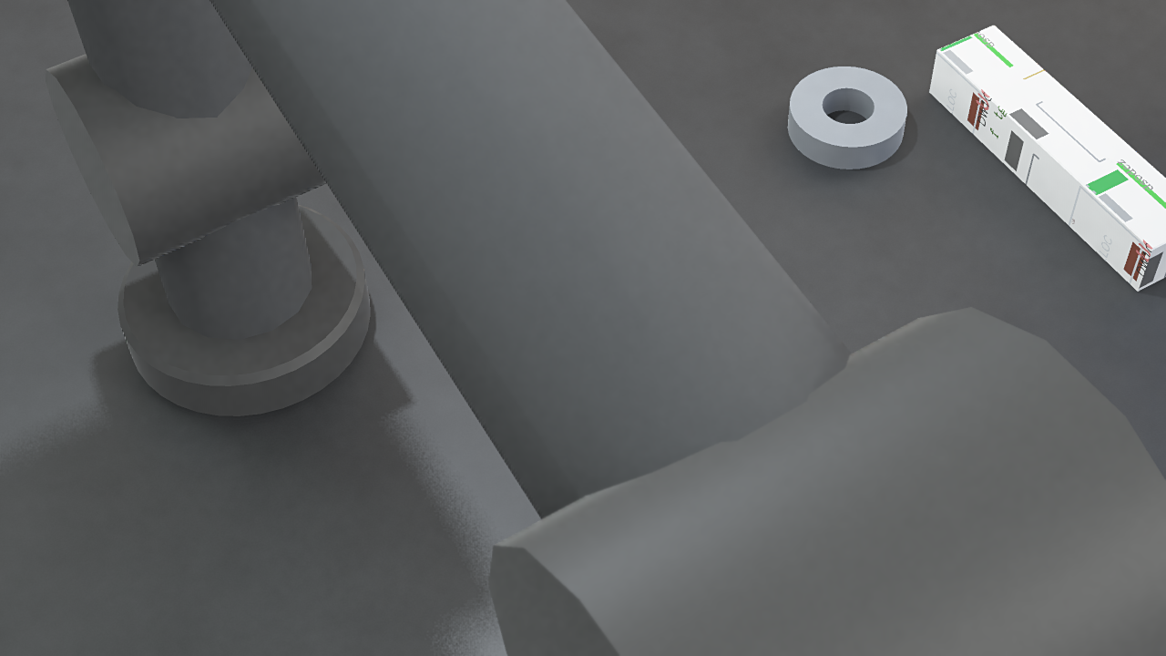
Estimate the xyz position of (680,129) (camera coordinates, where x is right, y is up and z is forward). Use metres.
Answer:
(0.061, 0.124, 1.073)

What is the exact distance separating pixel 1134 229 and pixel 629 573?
0.717 metres

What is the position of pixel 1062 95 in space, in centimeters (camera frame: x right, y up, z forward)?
(28.9, 14.0, 103.2)

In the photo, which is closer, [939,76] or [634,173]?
[634,173]

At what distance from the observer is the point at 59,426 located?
3.073ft

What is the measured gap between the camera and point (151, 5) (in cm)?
76.0

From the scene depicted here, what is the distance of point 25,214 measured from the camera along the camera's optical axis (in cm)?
103.8

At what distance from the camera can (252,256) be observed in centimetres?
88.4

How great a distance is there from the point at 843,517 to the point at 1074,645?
5.1cm

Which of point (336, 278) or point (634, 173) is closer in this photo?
point (634, 173)

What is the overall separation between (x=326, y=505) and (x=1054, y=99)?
0.494 m

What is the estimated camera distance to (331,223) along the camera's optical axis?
981 mm

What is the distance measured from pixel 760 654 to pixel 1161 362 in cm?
70.2

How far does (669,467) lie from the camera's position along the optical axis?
34.9 centimetres

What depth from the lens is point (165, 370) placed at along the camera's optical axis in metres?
0.919

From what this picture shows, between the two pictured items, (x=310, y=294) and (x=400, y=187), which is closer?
(x=400, y=187)

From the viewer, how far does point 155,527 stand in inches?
35.20

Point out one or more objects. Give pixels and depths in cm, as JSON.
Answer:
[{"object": "box", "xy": [1058, 150], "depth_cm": 100.3}]
